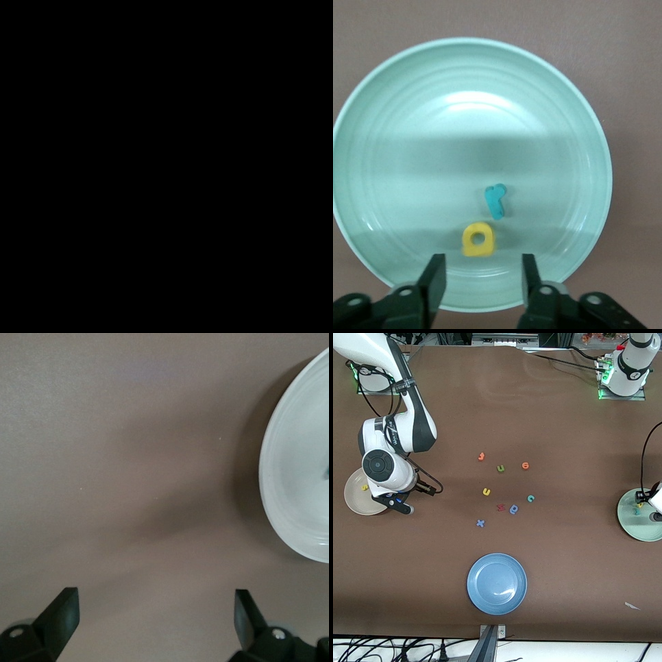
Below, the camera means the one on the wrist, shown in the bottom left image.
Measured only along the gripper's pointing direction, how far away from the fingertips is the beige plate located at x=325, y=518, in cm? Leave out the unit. 9.3
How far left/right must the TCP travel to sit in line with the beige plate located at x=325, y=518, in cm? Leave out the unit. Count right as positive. +15.5
